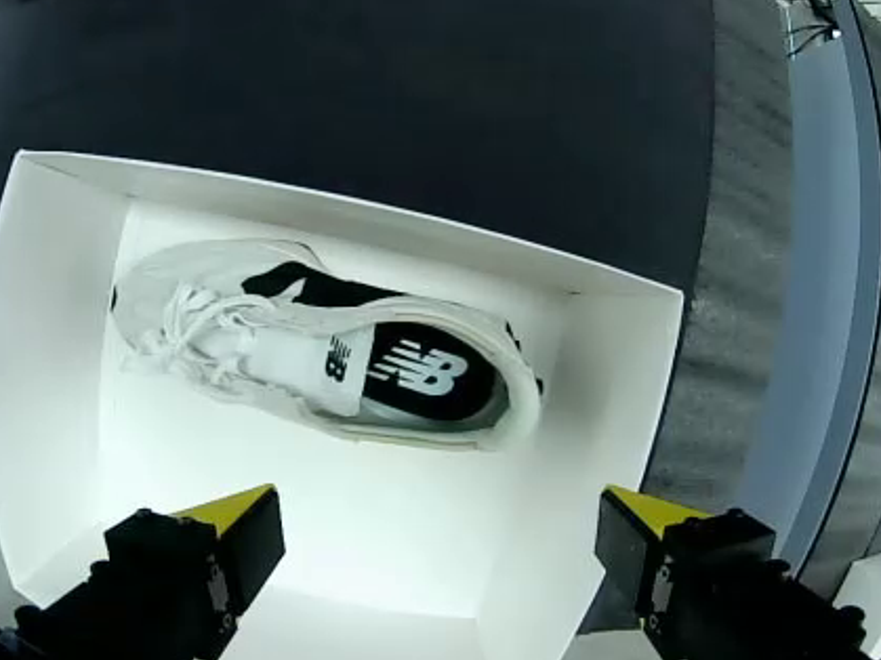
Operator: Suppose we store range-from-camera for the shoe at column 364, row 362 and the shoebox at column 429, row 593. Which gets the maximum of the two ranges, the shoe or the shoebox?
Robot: the shoebox
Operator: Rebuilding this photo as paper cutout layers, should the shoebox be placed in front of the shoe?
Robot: no
